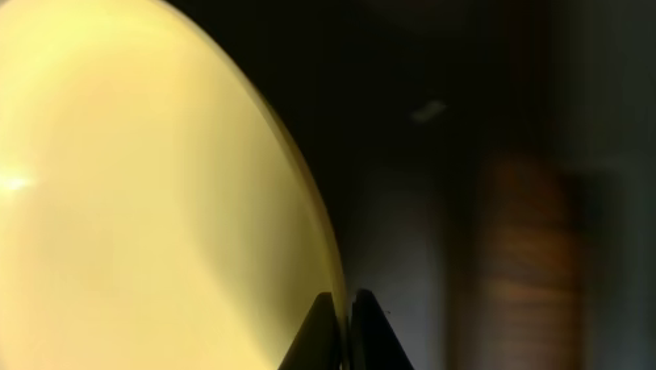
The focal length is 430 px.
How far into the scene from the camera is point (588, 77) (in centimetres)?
15.0

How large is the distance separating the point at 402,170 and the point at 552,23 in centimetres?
7.6

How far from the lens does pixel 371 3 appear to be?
0.534ft

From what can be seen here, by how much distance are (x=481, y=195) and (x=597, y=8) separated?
7.9cm

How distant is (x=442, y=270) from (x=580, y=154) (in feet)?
0.214

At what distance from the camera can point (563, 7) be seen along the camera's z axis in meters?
0.151

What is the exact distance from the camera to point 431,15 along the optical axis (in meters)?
0.159

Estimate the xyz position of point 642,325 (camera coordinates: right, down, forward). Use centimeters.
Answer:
(11.2, 5.0, 14.9)

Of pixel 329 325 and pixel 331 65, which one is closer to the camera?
pixel 329 325

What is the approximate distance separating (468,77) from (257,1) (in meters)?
0.088

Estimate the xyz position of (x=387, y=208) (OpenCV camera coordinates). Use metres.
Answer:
(0.023, 0.009, 0.164)

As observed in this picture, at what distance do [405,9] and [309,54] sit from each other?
0.133 ft

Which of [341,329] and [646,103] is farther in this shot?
[646,103]

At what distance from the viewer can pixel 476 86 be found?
6.18 inches

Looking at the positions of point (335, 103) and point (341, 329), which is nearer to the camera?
point (341, 329)

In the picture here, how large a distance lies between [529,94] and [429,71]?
3.7 centimetres

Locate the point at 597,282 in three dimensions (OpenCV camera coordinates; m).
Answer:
(0.097, 0.035, 0.152)

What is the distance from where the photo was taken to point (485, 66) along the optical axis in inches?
6.15

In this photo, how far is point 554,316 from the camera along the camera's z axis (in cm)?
15.4

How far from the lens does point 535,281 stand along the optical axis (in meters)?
0.155

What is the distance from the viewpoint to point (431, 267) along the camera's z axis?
0.531 feet
